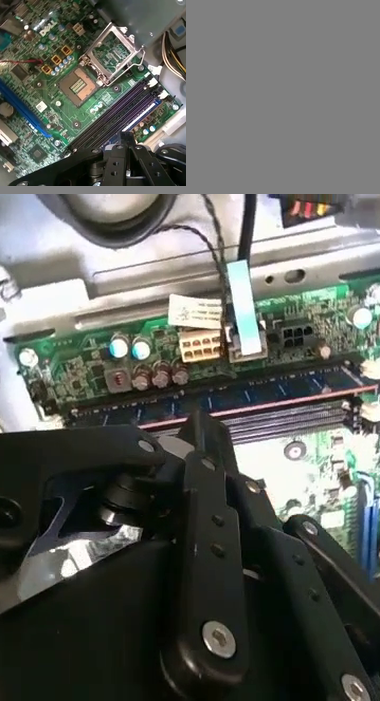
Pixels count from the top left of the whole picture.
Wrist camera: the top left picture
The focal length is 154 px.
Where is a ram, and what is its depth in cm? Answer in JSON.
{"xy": [141, 114], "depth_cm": 18.7}
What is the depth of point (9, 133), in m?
0.21
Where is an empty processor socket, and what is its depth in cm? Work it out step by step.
Position in the image: (78, 83)
Edge pixels: (67, 75), (88, 98)
Apparent size = √((88 - 67)² + (98 - 75)²) = 31 px
Real size ≈ 4.0 cm
Depth = focal length · real size / apparent size = 154 · 4.0 / 31 = 19.9 cm
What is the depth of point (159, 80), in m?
0.22
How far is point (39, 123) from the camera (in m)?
0.20
